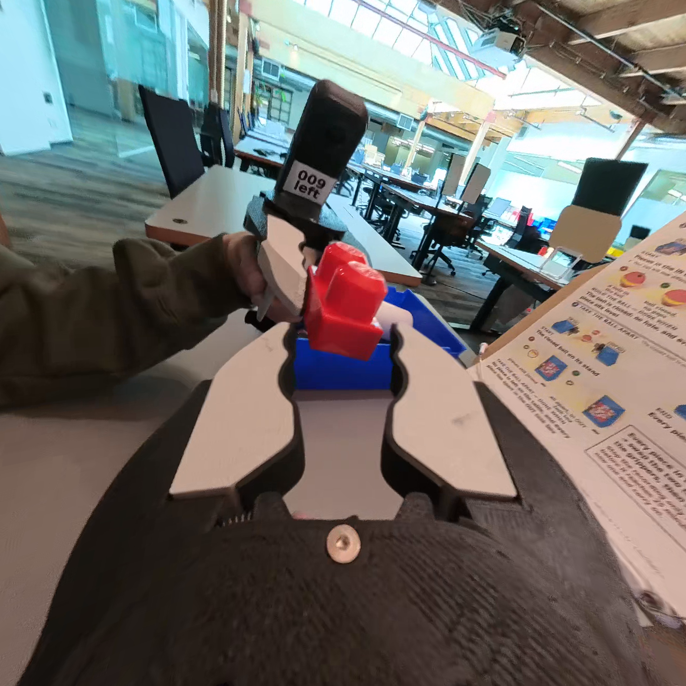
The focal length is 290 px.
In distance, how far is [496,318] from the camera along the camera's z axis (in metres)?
2.560

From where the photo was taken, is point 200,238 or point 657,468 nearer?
point 657,468

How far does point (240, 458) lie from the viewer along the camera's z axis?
0.068 metres

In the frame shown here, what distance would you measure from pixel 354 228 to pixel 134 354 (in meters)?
1.076

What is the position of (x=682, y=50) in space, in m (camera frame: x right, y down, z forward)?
(4.786, -4.126, 4.061)

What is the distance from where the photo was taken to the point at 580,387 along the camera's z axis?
12.00 inches

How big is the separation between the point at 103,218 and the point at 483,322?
3383 millimetres

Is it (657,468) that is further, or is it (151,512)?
(657,468)

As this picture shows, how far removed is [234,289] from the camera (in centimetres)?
29.2

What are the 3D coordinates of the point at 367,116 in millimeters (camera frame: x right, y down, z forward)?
(17, -162, 206)

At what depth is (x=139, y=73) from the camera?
4.382 metres

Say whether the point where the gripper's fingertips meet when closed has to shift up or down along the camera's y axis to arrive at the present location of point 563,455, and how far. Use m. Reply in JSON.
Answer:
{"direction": "down", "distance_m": 0.119}

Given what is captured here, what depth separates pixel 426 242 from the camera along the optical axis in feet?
11.192

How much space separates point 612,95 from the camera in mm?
4797

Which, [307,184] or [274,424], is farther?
[307,184]

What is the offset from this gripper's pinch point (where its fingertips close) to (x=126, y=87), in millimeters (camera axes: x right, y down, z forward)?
(-3184, -3754, 4091)

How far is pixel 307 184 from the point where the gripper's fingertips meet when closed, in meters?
0.166

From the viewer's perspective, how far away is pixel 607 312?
1.045ft

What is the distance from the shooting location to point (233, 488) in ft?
0.203

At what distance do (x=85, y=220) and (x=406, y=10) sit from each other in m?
5.735

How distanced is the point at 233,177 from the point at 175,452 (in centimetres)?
169.1

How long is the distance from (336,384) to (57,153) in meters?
5.238

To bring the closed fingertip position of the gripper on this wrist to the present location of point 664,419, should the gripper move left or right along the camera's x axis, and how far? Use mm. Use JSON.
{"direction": "right", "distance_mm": 282}

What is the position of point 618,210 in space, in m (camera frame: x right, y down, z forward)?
(1.362, -0.653, 1.424)

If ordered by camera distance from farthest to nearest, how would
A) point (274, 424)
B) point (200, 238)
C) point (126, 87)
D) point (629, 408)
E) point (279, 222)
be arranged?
point (126, 87) > point (200, 238) > point (629, 408) > point (279, 222) > point (274, 424)

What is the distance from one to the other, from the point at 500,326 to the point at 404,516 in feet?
10.291

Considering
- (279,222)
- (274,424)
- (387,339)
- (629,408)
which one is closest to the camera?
(274,424)
